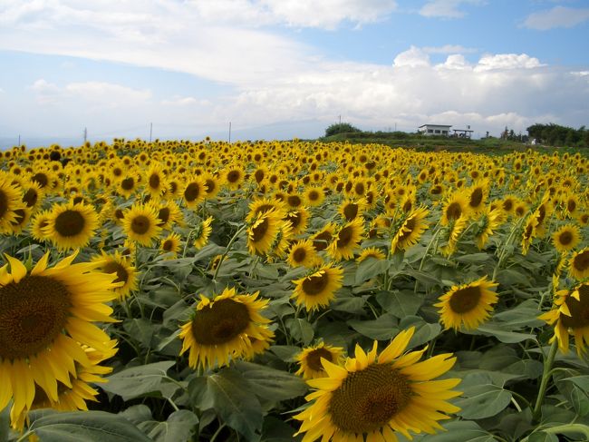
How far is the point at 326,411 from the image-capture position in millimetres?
1344

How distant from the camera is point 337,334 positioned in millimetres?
2758

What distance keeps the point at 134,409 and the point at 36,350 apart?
823 mm

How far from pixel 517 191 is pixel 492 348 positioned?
19.7 feet

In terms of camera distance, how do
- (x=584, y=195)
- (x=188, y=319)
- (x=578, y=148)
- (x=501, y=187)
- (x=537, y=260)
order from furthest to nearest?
(x=578, y=148)
(x=501, y=187)
(x=584, y=195)
(x=537, y=260)
(x=188, y=319)

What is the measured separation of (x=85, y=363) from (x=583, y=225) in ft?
19.2

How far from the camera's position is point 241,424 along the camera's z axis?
1.58 m

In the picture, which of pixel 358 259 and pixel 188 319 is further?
pixel 358 259

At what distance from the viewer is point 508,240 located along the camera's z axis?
3.61m

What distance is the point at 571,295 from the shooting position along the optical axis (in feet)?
5.74

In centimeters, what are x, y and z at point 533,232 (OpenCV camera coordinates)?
(182, 9, 375)

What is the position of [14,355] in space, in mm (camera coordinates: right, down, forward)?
(-669, 321, 1179)

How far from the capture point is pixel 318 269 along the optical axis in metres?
2.84

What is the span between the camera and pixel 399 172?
854 centimetres

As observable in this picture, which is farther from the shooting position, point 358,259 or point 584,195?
point 584,195

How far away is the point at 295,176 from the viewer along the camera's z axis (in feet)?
26.2

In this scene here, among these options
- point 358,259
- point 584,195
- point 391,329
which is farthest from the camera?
point 584,195

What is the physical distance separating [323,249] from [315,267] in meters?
0.91

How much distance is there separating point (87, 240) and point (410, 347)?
285 centimetres

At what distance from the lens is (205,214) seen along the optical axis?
5.55 m

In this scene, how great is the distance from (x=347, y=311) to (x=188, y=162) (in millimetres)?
7723

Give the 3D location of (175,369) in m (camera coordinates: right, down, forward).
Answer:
(-0.65, 0.81, 2.68)
